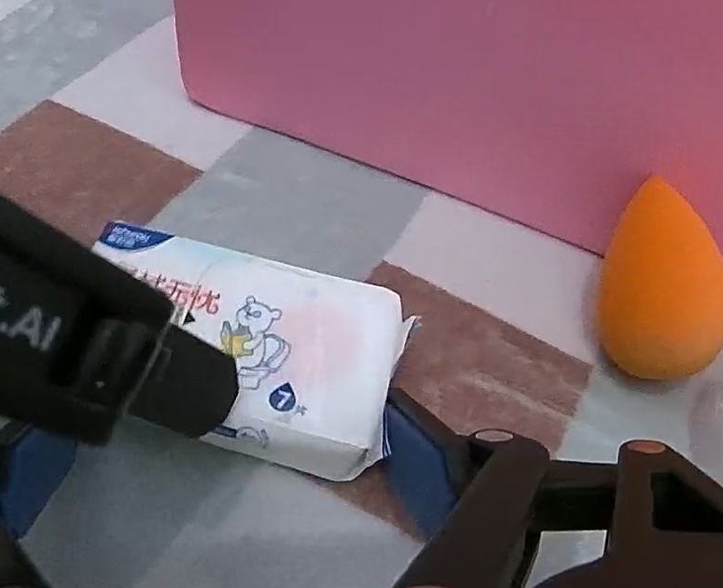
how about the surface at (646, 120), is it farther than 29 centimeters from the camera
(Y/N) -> N
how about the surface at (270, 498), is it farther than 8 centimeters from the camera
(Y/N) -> Y
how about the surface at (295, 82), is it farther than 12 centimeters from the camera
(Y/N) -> Y
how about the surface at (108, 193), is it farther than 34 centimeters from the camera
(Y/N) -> N
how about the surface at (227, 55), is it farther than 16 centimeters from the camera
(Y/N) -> Y
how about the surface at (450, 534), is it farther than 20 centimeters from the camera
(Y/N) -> N
